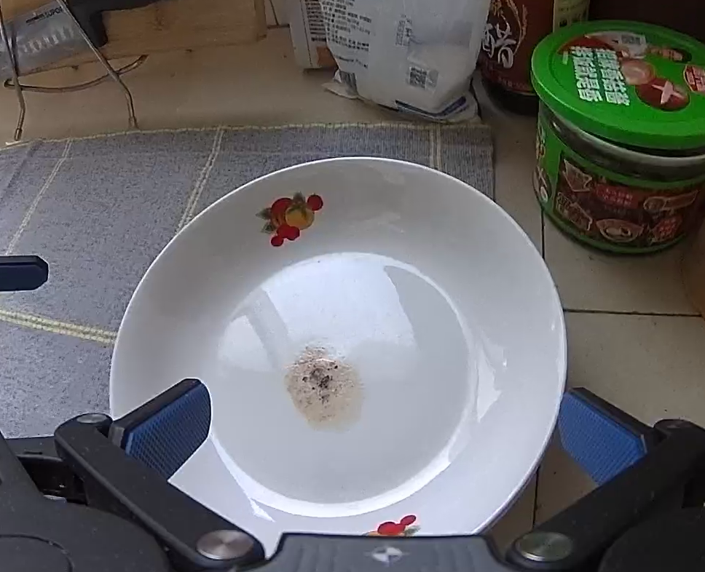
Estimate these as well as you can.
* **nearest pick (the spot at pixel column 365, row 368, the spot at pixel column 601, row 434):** the spot at pixel column 601, row 434
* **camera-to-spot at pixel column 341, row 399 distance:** 0.222 meters
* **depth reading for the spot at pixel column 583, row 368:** 0.222 meters
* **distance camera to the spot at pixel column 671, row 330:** 0.221 meters
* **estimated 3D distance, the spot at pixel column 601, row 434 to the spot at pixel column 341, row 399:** 0.133 meters
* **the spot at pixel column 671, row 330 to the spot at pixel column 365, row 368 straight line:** 0.143 meters
